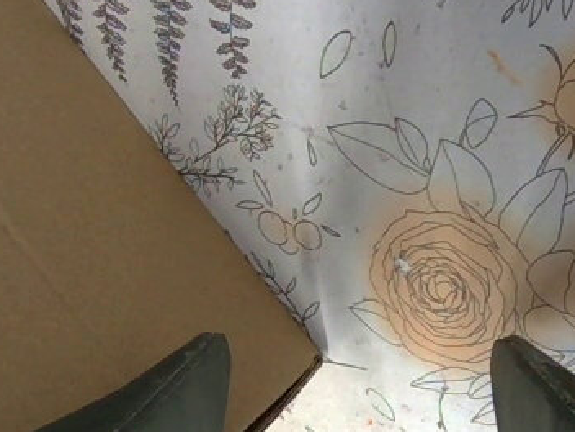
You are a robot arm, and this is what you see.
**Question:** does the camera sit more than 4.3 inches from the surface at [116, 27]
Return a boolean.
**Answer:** True

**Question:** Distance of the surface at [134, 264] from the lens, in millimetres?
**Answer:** Approximately 167 millimetres.

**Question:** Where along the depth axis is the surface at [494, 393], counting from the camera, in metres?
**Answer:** Approximately 0.152 metres.

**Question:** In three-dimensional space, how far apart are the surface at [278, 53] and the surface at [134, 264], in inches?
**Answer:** Approximately 2.3 inches.

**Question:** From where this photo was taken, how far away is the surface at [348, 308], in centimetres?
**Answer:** Approximately 17.8 centimetres.

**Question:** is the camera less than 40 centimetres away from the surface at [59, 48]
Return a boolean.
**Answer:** True

